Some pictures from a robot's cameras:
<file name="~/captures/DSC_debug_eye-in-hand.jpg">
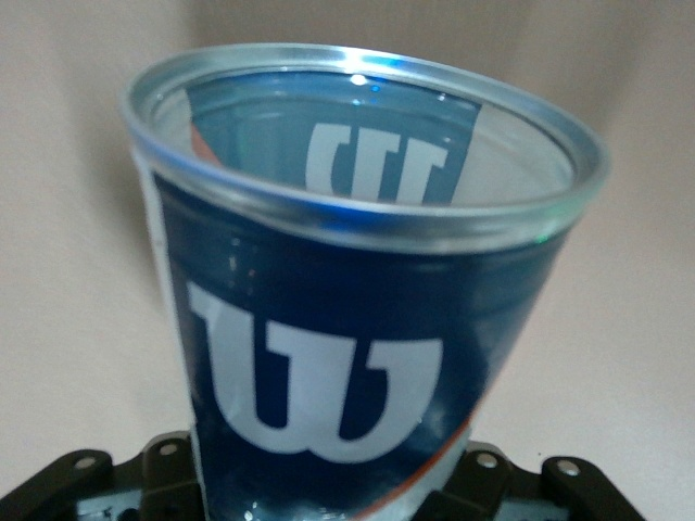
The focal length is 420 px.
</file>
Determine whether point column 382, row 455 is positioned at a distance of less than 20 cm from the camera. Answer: Yep.
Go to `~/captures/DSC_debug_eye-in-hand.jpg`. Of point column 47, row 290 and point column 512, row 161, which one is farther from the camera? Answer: point column 47, row 290
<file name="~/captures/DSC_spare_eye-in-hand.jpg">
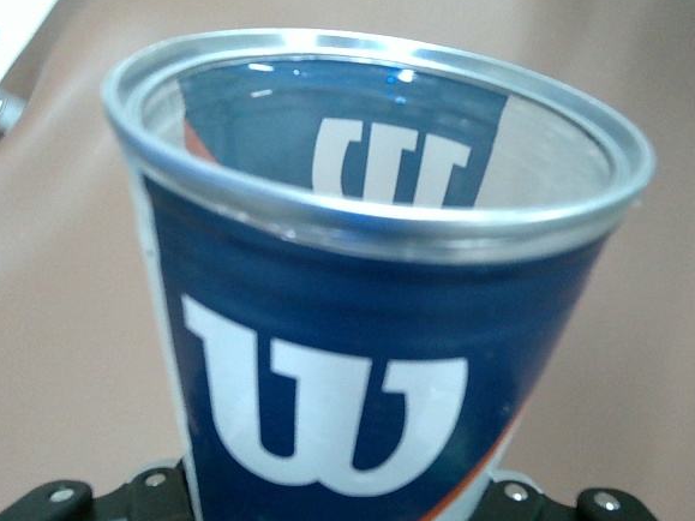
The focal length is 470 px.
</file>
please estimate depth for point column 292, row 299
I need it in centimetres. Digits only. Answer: 7.0
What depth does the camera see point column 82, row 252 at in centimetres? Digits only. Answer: 35.5
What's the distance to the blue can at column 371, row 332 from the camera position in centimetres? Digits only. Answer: 7.2
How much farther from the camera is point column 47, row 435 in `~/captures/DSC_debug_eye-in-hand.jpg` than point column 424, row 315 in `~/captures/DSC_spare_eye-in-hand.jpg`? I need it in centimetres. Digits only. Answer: 12.1
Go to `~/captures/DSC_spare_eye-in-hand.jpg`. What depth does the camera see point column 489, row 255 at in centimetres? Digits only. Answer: 7.0
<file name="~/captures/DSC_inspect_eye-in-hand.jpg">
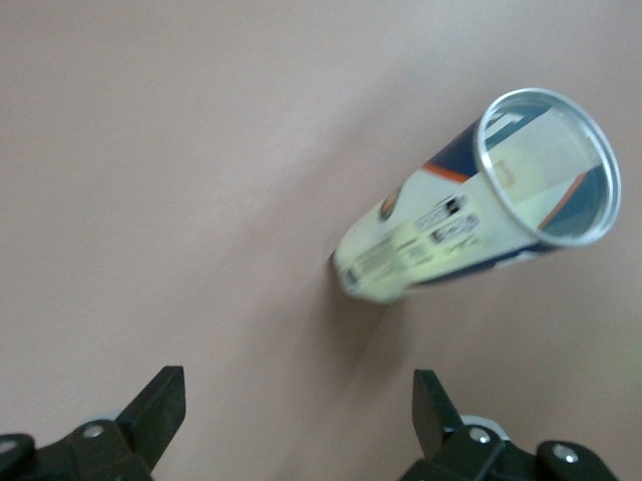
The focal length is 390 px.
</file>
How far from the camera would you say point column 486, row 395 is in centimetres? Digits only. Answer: 35.7
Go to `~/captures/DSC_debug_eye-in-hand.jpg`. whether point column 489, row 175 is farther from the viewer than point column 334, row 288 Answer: Yep.
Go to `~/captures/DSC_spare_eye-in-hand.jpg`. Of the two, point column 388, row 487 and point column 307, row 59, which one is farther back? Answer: point column 307, row 59
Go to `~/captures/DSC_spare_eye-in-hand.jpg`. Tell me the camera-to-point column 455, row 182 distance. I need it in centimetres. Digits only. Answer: 13.5
